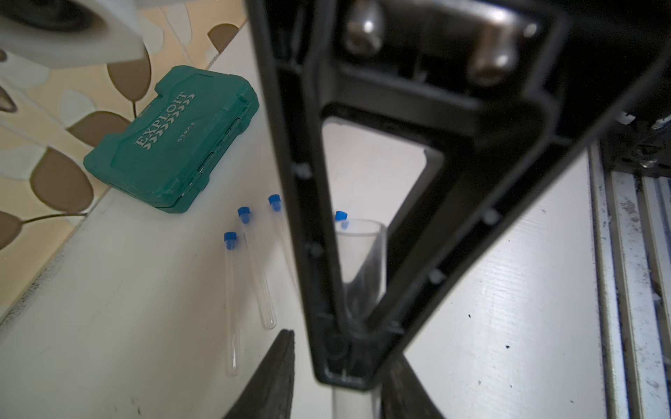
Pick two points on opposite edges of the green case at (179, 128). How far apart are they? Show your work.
True size ≈ 23.6 cm
Edge pixels: (128, 193), (223, 74)
Apparent size = sqrt((223 - 128)^2 + (193 - 74)^2) = 152 px
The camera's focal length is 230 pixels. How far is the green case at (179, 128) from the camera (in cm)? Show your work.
Depth = focal length * true size / apparent size = 230 * 23.6 / 152 = 35.7 cm
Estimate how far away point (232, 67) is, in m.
0.516
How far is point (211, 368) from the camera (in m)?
0.264
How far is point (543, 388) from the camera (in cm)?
21.8
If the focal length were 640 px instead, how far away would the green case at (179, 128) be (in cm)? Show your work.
Depth = focal length * true size / apparent size = 640 * 23.6 / 152 = 99.4 cm
